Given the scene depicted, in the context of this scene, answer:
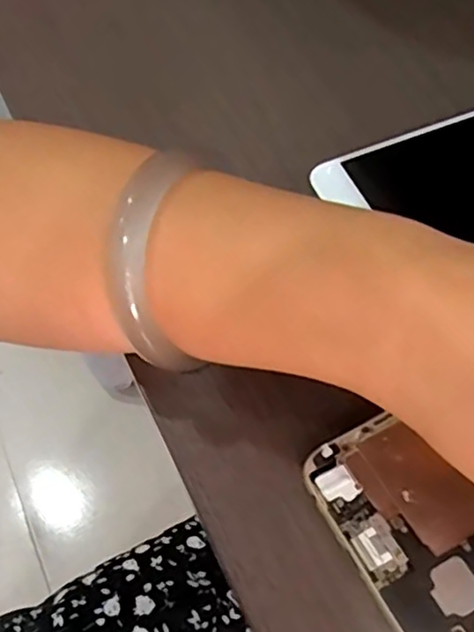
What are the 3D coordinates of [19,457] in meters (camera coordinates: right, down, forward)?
(-0.430, 0.280, 1.200)

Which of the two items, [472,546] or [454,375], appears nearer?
[454,375]

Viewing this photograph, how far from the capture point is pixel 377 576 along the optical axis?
0.597 ft

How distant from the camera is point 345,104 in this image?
0.275 metres

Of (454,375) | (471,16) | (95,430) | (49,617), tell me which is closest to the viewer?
(454,375)

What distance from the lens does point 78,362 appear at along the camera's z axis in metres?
1.124

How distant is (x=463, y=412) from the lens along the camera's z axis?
140mm

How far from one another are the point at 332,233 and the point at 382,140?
12.6 centimetres

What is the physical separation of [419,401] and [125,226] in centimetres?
9.1

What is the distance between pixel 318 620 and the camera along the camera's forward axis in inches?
7.02

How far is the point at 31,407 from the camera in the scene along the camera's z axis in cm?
117.2

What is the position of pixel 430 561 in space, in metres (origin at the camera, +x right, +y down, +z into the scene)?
(0.056, 0.072, 0.185)

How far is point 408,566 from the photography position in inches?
7.24

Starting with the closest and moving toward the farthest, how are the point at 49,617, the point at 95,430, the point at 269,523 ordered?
the point at 269,523 < the point at 49,617 < the point at 95,430

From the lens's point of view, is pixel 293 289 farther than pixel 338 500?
No

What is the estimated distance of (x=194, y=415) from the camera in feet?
0.693

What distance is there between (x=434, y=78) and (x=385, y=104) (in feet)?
0.110

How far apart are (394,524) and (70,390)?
101.9cm

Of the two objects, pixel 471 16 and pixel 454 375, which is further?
pixel 471 16

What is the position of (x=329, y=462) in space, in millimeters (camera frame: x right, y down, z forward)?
(29, 47, 198)

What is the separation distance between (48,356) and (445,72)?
0.977 meters

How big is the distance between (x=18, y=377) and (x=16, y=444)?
0.137 meters

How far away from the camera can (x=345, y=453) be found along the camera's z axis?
0.202 meters
